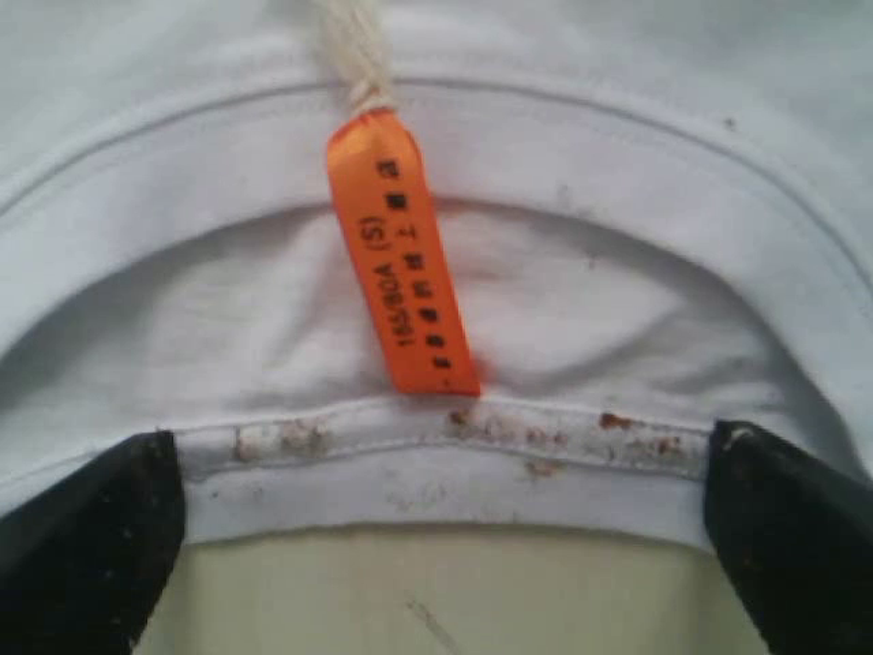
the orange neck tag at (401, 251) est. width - 1.2 centimetres
